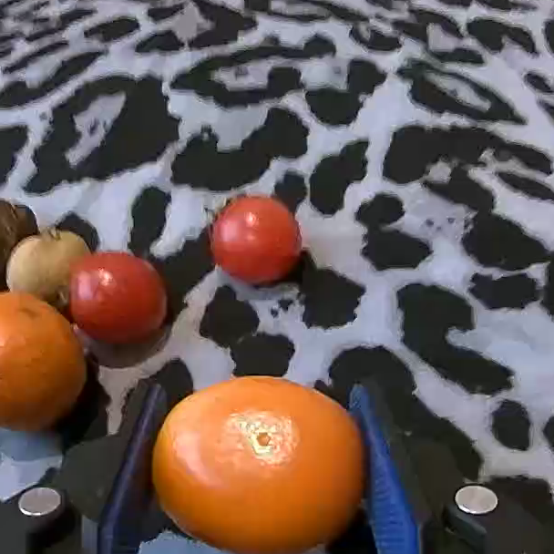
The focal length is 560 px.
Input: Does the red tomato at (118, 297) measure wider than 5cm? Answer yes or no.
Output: no
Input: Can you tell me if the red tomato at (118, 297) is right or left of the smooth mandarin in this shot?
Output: left
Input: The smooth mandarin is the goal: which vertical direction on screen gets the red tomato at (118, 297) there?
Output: down
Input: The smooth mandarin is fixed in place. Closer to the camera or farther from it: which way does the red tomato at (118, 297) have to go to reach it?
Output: closer
